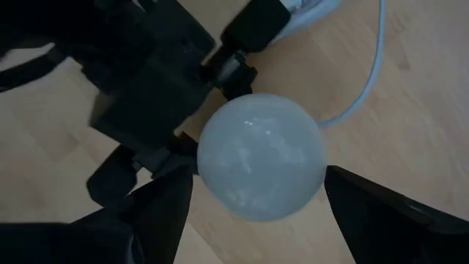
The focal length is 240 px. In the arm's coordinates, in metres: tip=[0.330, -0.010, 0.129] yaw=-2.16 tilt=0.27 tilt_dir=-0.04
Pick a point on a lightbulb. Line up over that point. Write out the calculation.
Lightbulb: at (261, 155)
Going straight down, the gripper lands at: (259, 173)
Offset right in the picture ≈ 0.002 m
Offset up in the picture ≈ 0.012 m
Picture right, in the arm's axes = (cos(yaw), sin(yaw)) = (cos(-2.16), sin(-2.16)) = (-0.556, -0.831)
Picture up, in the arm's axes = (-sin(yaw), cos(yaw)) = (0.831, -0.556)
Move = offset right × picture right + offset up × picture up = 0.002 × (-0.556, -0.831) + 0.012 × (0.831, -0.556) = (0.009, -0.008) m
Target = tip + move = (0.330, -0.010) + (0.009, -0.008) = (0.339, -0.018) m
Distance to move = √(0.009² + (-0.008)²) = 0.012 m
Lined up before moving (within 0.02 m)? 0.012 < 0.02, so yes
